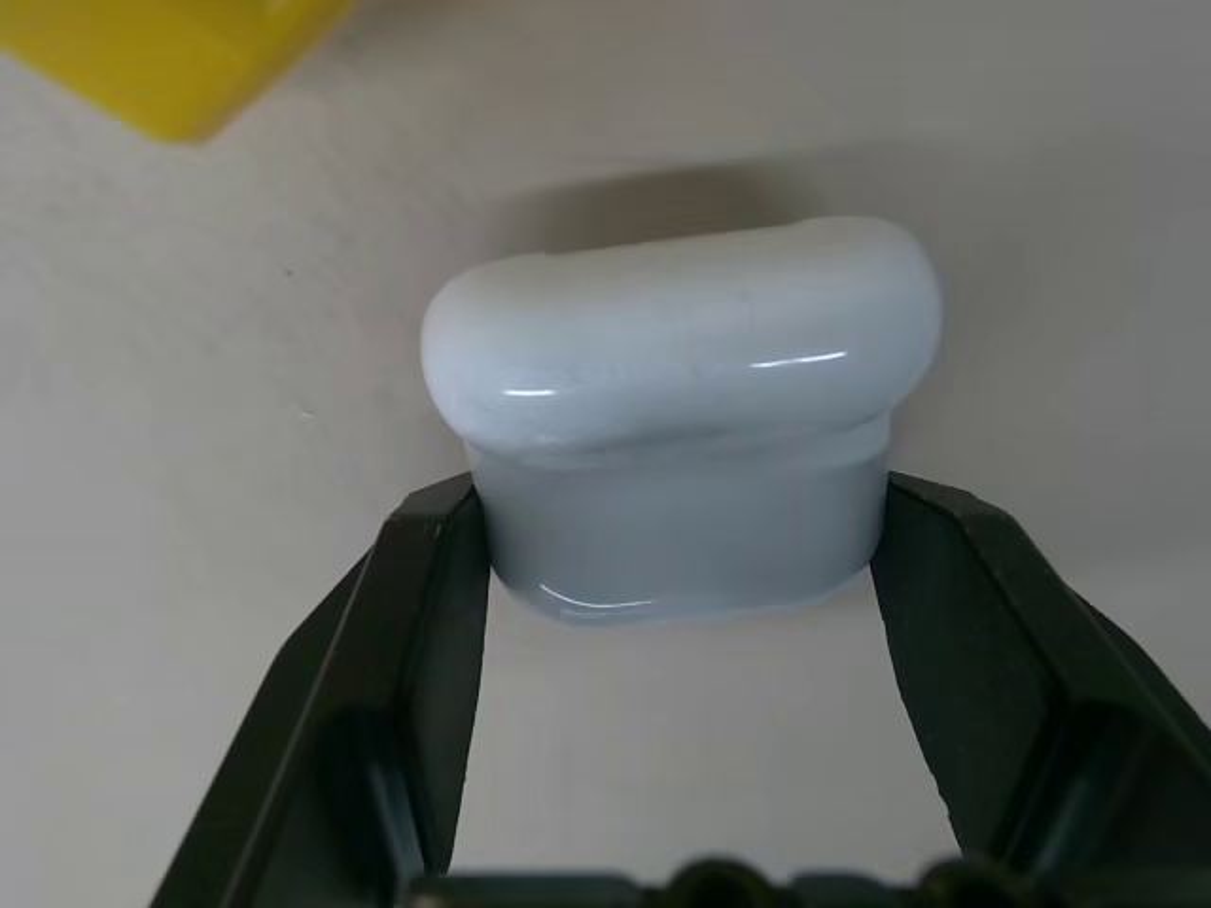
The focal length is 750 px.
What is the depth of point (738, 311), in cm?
6.9
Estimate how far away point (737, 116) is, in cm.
8.4
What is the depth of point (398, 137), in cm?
8.3
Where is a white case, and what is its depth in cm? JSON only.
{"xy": [680, 398], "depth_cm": 7.1}
